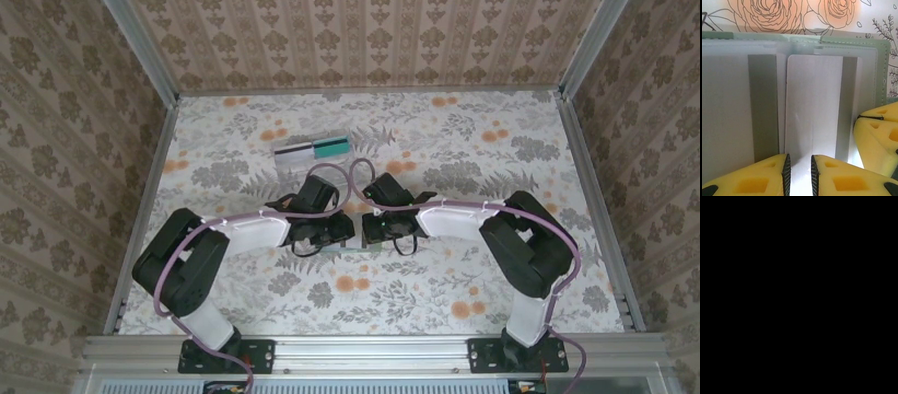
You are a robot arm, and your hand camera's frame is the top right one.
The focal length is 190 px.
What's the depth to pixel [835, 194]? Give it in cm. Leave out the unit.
5.8

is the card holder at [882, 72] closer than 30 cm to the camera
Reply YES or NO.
YES

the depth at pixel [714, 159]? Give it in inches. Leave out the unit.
3.1

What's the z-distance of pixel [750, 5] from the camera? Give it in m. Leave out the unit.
0.083

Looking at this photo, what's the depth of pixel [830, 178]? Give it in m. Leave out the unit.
0.068

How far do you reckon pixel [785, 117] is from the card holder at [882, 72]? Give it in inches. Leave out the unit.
3.3

